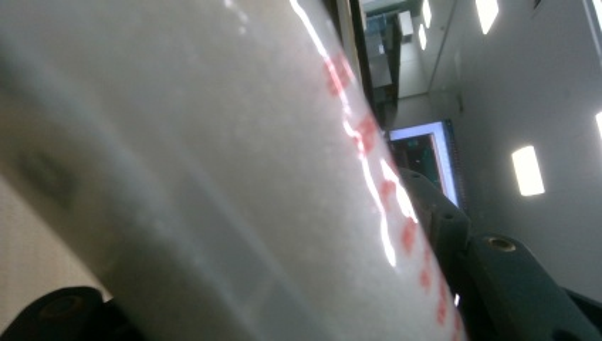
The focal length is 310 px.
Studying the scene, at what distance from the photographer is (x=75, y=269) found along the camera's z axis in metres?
0.164
